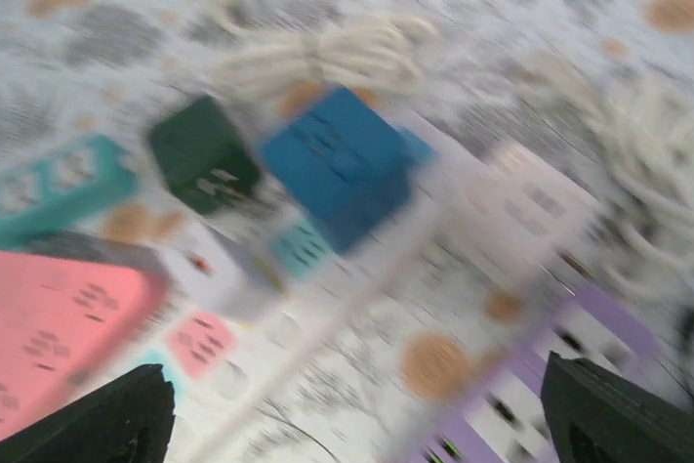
In image coordinates where x increases rightward, what sign, positive or negative, does the horizontal displacement from the green cube socket near x=208, y=166 to the purple power strip near x=492, y=434 have?
=> positive
Of the purple power strip near x=492, y=434 or the green cube socket near x=208, y=166, which one would someone be wrong to call the one on the left in this photo?
=> the purple power strip
